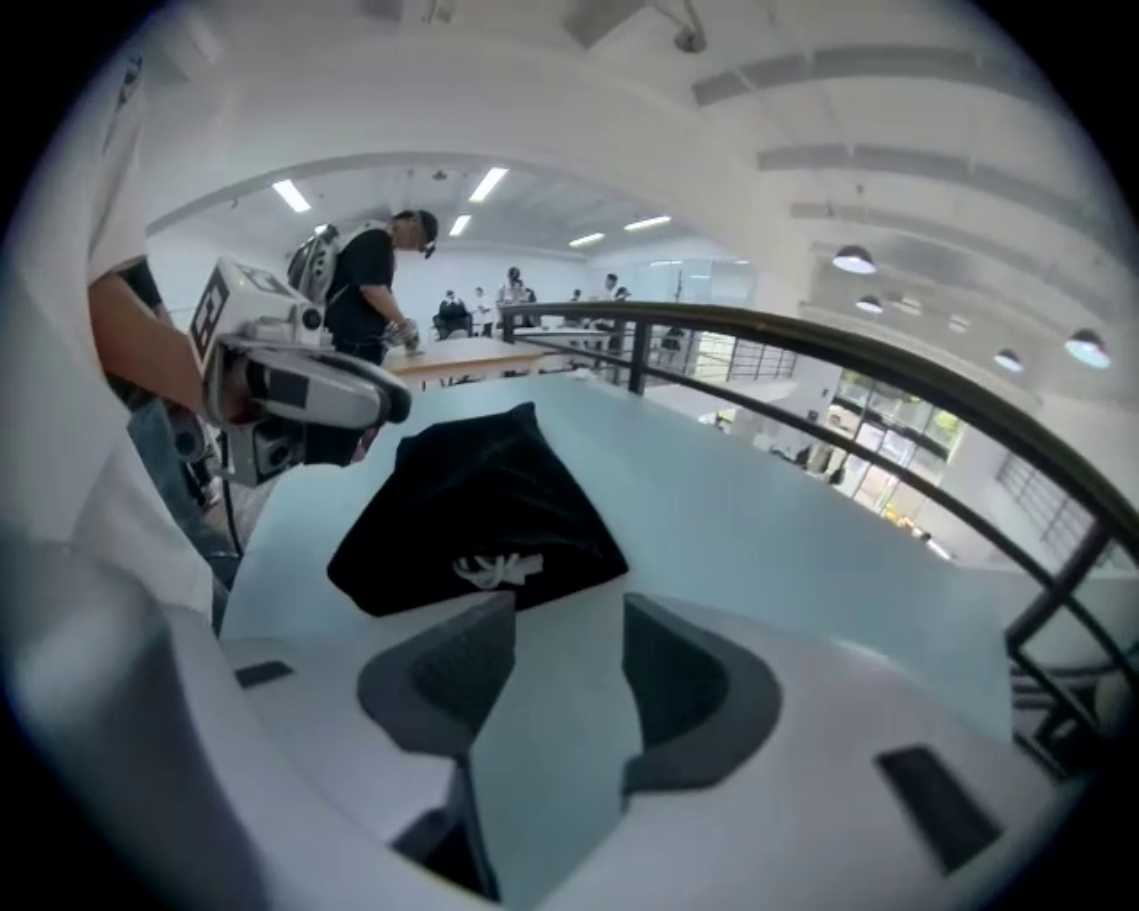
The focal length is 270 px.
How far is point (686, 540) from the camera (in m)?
0.286
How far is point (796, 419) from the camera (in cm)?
58.3
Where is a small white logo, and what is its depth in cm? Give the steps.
Pixel: (495, 566)
Opposite edges: (456, 574), (542, 570)
Size in pixels = √((542 - 456)² + (574 - 570)²) = 86 px
Actual size ≈ 7.2 cm
Distance from the camera = focal length · actual size / size in pixels = 270 · 7.2 / 86 = 22.6 cm
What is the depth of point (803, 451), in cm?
648.5
